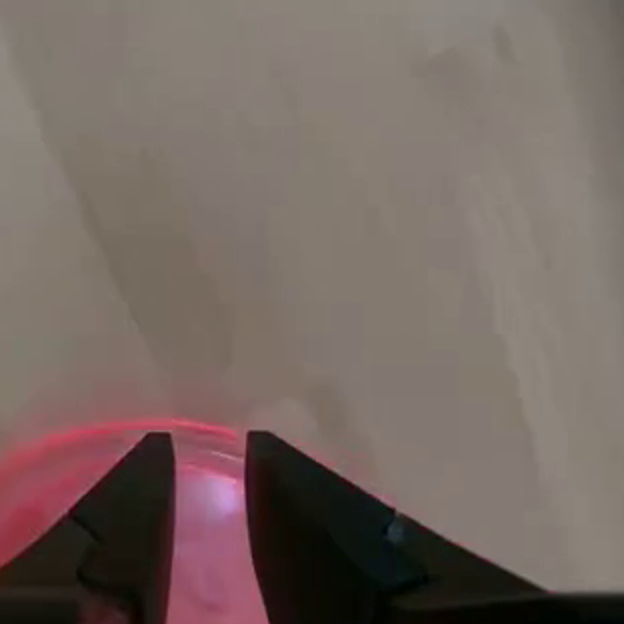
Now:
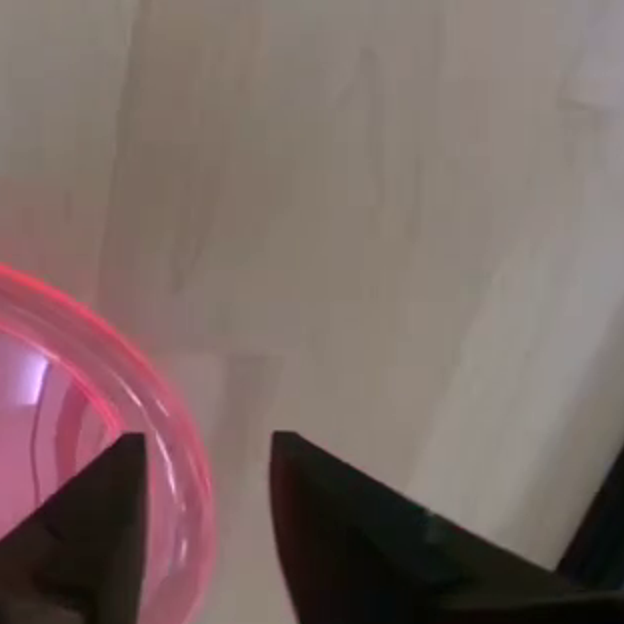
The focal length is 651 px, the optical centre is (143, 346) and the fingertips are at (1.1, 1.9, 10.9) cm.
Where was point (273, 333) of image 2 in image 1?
[320, 364]
